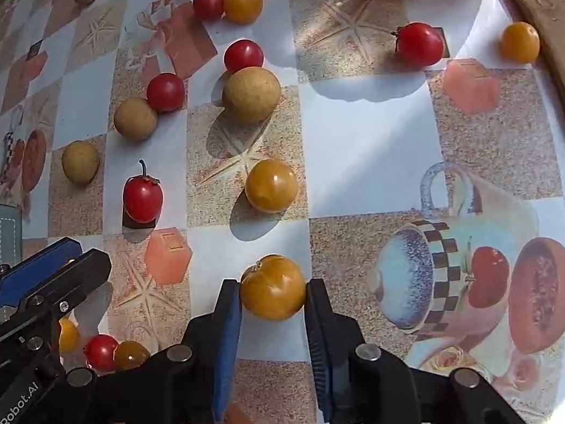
What's the larger yellow-orange tomato at pixel (x=271, y=285)'s width?
0.9 inches
Compute the depth of the red cherry tomato at pixel (x=245, y=54) in camera coordinates.
5.8 inches
